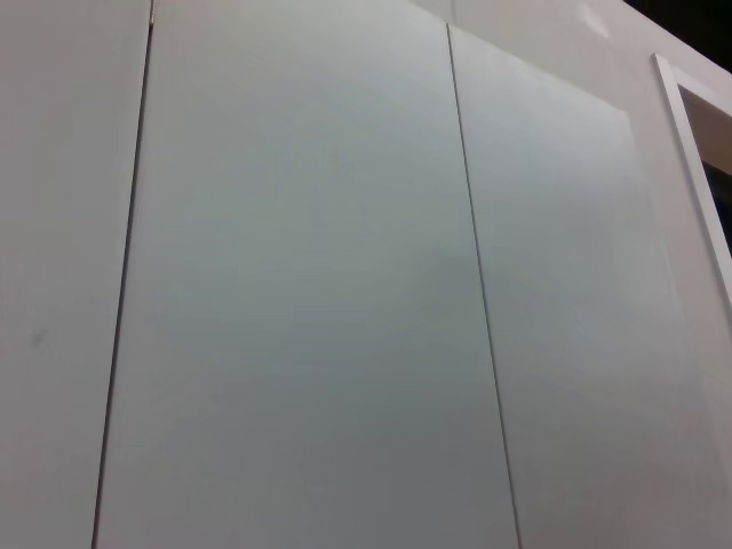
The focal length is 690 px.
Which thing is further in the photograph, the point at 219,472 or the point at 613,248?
the point at 613,248

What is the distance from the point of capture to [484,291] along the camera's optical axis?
79.0 cm

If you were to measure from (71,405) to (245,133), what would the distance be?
29.3 cm

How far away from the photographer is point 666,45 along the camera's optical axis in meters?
1.512

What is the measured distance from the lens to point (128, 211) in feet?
1.772

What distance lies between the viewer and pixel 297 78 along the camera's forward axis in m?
0.714

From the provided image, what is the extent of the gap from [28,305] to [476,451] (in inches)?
16.95

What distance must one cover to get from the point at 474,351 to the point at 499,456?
11.1 centimetres

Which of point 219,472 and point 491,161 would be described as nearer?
point 219,472

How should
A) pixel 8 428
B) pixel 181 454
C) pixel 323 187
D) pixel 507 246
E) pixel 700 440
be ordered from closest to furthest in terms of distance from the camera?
pixel 8 428 < pixel 181 454 < pixel 323 187 < pixel 507 246 < pixel 700 440

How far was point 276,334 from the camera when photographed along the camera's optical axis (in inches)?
23.08

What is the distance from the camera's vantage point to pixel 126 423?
484 millimetres

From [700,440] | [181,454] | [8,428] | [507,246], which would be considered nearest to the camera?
[8,428]

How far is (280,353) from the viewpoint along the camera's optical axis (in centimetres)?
58.3

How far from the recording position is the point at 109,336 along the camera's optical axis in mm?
497

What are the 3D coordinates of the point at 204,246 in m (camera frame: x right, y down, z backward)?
(-0.140, -0.024, -0.572)

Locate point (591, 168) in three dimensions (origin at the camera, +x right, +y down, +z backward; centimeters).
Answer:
(33.5, -16.5, -107.1)

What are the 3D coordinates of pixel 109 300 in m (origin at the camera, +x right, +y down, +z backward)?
(-0.192, 0.017, -0.506)

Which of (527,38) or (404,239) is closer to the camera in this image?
(404,239)

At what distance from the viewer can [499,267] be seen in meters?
0.826

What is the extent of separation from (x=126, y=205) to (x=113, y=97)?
9.6cm

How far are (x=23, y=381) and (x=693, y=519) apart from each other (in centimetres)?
82.4

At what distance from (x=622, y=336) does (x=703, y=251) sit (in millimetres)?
404
